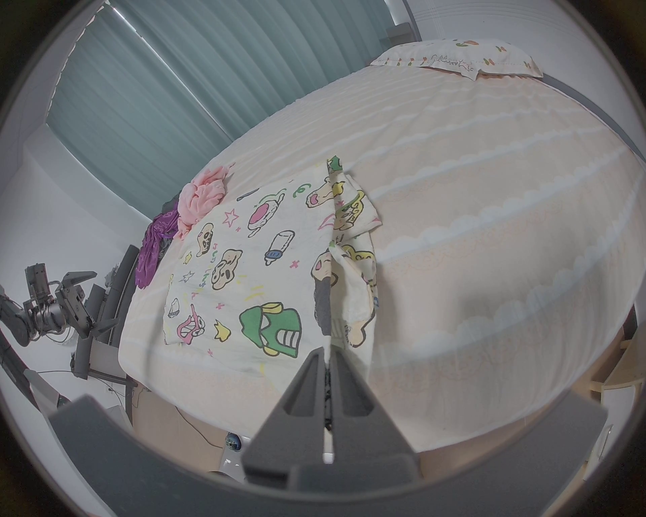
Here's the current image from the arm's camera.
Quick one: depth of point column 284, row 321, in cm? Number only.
11.9
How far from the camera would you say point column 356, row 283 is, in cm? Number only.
10.9
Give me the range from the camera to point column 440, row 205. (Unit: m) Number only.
0.138
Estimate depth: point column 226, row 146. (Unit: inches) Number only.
52.3
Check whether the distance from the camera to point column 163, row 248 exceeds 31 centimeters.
Yes.
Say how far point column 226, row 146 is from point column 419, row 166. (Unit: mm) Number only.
1808
